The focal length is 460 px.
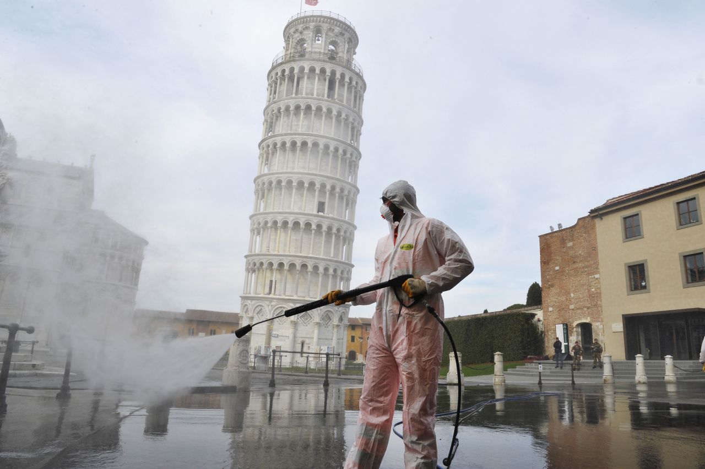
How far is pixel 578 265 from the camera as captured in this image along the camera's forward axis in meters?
30.1

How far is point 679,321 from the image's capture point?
2477 cm

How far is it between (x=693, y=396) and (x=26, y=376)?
17.2 metres

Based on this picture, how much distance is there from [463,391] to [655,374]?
13.6 m

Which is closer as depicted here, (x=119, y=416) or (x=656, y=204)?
(x=119, y=416)

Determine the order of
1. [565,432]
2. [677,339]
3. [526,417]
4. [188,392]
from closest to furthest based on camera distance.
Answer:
[565,432] → [526,417] → [188,392] → [677,339]

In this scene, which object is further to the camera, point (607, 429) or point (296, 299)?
point (296, 299)

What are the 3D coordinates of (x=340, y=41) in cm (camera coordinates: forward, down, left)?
(6106, -2562, 157)

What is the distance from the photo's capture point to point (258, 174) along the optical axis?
192ft

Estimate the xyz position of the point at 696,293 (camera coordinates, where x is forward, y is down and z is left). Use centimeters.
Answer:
(2362, 303, -1761)

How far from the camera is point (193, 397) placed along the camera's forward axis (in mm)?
9453

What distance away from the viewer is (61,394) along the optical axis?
7.70 meters

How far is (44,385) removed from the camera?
392 inches

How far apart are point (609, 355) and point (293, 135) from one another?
4457cm

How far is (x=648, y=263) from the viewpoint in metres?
26.1

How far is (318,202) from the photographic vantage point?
56.5 m

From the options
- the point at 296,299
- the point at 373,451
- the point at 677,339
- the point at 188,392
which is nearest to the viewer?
the point at 373,451

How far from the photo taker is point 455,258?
3438 mm

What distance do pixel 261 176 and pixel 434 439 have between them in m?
56.7

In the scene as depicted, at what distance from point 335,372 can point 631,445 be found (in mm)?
26110

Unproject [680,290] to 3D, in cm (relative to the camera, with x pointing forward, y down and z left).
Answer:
(2436, 298, -1731)

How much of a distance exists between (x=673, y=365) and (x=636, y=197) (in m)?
10.8

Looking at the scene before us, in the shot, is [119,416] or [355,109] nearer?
[119,416]
